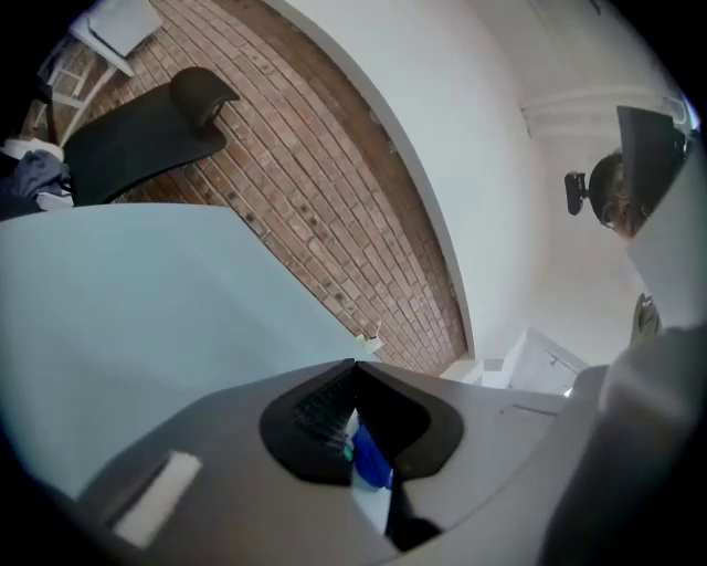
Relative to the camera, the spot at x=371, y=126 sits at a depth of 554 mm.
Comparing the spot at x=483, y=287 with the spot at x=328, y=347, the nearer to the camera is the spot at x=328, y=347.
Depth comparison of the spot at x=261, y=349 and the spot at x=444, y=336: the farther is the spot at x=444, y=336.
Depth comparison of the spot at x=394, y=173 and the spot at x=482, y=337: the farther is the spot at x=482, y=337.
The spot at x=482, y=337 and the spot at x=261, y=349 are 1646 mm apart.
